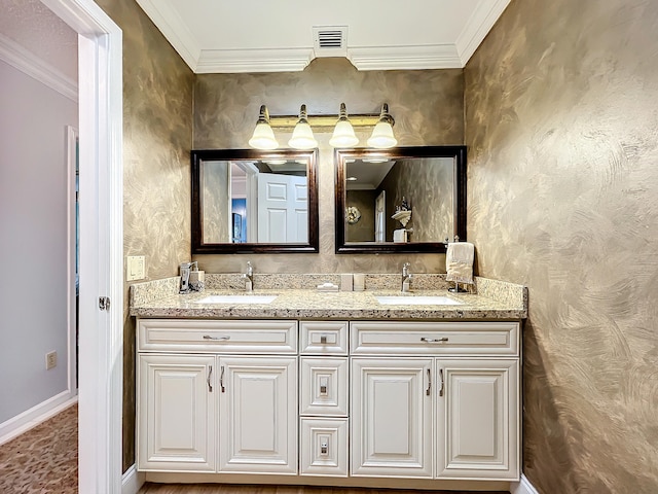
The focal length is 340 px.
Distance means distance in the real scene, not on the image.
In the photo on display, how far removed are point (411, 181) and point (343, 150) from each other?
0.49 meters

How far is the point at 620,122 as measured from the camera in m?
1.00

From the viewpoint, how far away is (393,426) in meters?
1.55

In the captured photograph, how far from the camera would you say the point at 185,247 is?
2.15 m

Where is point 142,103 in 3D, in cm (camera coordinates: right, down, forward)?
(-93, -71, 167)

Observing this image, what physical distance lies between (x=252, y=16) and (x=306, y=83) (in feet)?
1.67

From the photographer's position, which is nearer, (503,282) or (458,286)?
(503,282)

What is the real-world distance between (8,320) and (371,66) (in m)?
2.82

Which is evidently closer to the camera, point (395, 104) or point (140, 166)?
point (140, 166)

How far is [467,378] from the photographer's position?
1540 millimetres

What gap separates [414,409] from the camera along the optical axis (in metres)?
1.54

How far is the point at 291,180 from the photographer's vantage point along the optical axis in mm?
2246

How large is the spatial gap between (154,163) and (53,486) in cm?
167

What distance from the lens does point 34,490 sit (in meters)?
1.61

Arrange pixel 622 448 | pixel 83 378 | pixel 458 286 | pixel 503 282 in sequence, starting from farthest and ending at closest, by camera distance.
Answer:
1. pixel 458 286
2. pixel 503 282
3. pixel 83 378
4. pixel 622 448

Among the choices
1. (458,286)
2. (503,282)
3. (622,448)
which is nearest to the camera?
(622,448)

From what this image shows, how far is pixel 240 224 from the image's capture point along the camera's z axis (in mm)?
2258

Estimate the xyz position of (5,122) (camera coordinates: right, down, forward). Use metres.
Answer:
(-2.05, -0.78, 2.13)

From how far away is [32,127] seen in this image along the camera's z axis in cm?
227

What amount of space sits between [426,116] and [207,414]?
2.13 metres

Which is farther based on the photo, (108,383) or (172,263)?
(172,263)

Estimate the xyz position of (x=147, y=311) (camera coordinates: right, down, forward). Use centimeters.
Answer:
(-85, 30, 157)

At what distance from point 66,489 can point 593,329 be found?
7.81ft
